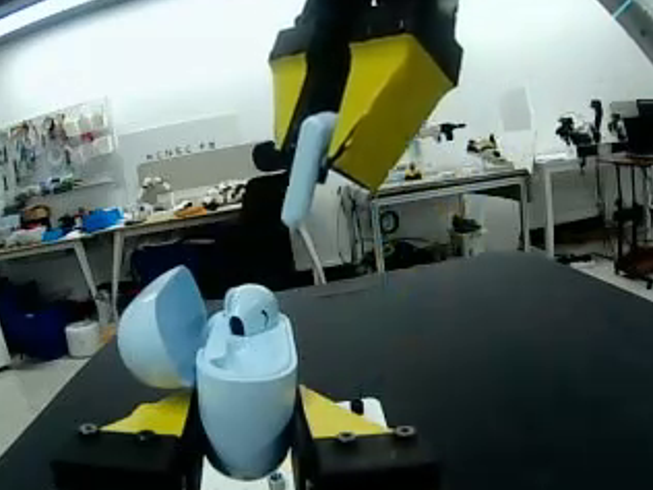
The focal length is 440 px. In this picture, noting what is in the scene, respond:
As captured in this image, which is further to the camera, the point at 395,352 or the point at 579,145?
the point at 579,145

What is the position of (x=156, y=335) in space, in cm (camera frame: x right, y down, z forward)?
(-3.7, 2.0, 8.8)

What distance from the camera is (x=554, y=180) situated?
126.99 inches

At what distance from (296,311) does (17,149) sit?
3413mm

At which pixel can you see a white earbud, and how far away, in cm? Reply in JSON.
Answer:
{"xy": [253, 309], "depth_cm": 10.8}

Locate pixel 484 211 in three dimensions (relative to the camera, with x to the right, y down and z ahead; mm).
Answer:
(1196, -235, 3132)

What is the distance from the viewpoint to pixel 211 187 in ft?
9.911

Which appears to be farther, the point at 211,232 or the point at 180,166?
the point at 180,166

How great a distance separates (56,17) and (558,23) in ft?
13.732

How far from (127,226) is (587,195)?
362.7 centimetres

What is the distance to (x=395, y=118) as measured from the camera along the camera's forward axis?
0.110 m

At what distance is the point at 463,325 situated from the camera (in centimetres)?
48.4

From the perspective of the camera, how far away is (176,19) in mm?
2848

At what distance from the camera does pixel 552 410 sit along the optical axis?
294mm

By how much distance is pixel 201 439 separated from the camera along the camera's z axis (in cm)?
9.4

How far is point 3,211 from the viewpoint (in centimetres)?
284.6

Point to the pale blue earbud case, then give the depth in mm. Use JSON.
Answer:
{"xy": [249, 381], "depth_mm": 86}

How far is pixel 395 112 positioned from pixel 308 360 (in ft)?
1.253

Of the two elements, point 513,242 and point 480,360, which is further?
point 513,242
